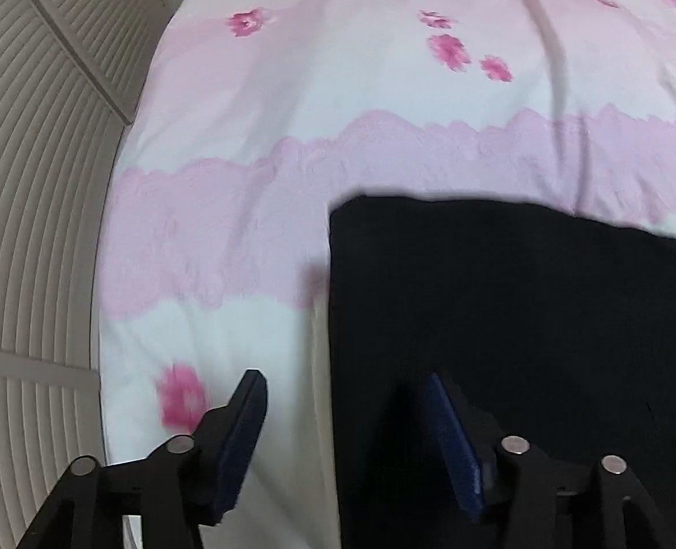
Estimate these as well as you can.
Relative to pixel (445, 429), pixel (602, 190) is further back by 17.4 centimetres.
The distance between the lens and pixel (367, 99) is 29.2 centimetres.
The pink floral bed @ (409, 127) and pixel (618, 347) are 23.5 centimetres apart.
